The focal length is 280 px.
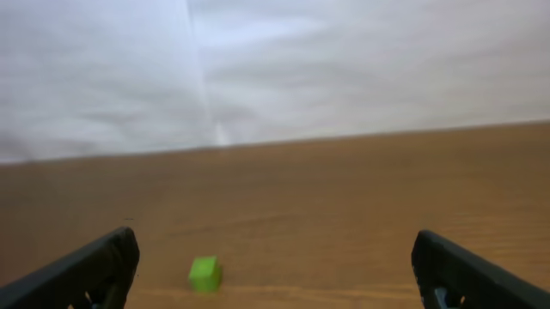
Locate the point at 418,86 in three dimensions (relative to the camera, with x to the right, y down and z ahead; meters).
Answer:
(0.294, -0.146, 0.571)

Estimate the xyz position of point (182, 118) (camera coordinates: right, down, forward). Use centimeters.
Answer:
(-21.3, -8.9, 64.5)

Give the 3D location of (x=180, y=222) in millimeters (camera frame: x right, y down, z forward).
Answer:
(-153, 106, 455)

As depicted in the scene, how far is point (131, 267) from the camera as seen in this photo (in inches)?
3.76

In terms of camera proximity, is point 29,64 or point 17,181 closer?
point 29,64

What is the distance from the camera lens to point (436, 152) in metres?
0.555

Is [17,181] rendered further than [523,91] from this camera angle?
Yes

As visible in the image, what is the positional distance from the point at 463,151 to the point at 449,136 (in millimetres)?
78

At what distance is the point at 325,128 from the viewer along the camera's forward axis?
629mm

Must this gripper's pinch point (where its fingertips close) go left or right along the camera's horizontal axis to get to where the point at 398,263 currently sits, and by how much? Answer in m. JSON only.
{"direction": "right", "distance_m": 0.144}

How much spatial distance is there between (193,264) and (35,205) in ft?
1.490

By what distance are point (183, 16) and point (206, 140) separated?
10.41 inches

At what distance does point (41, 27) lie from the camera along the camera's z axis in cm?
57.9

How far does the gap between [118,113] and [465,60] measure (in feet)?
2.467

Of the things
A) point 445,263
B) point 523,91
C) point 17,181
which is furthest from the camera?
point 17,181

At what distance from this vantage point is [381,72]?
1.850 ft

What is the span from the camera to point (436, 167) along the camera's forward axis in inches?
19.85

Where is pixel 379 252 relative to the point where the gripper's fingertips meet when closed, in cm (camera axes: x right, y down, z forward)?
(12.9, 9.0, 25.1)

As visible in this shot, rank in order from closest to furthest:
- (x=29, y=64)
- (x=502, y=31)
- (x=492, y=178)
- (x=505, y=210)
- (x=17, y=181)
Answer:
(x=505, y=210) → (x=492, y=178) → (x=502, y=31) → (x=29, y=64) → (x=17, y=181)

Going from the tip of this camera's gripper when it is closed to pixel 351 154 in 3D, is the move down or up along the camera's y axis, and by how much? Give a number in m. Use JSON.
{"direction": "up", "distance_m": 0.035}

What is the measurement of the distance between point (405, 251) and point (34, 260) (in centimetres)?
52.7

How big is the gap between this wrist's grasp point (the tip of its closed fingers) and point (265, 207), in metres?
0.370

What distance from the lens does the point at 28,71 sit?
0.626 m

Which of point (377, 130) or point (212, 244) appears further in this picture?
point (377, 130)

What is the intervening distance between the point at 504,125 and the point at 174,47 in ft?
2.363

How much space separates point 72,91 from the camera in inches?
25.12

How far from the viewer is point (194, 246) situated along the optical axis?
0.401 meters
